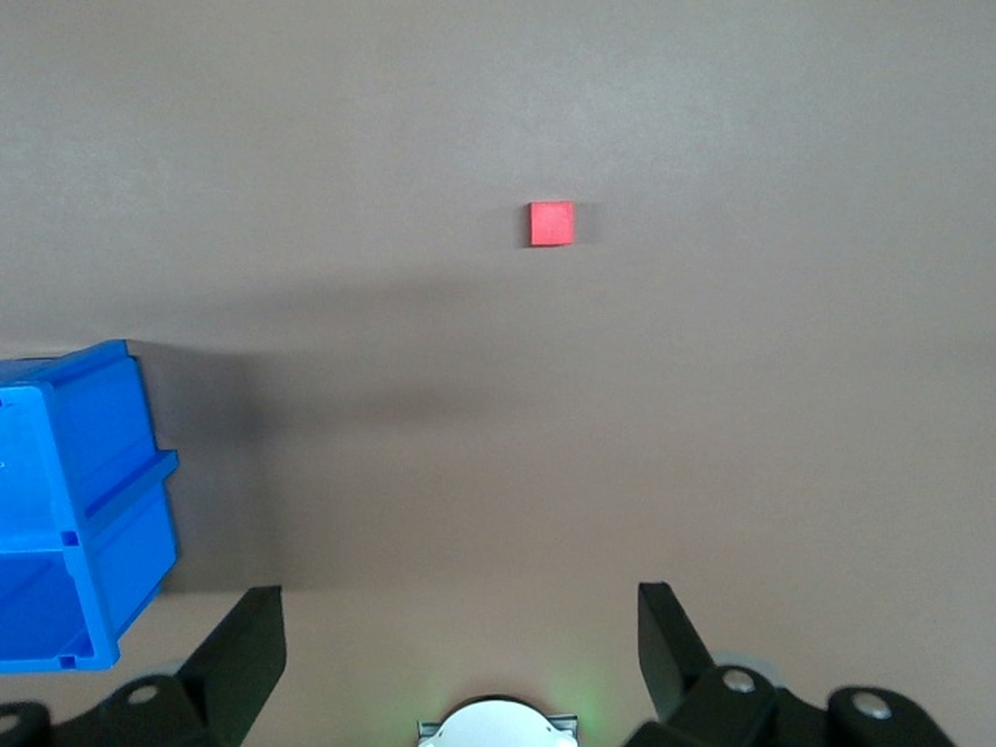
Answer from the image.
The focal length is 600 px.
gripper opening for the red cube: 36 millimeters
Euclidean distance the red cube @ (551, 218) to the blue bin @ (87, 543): 454 millimeters
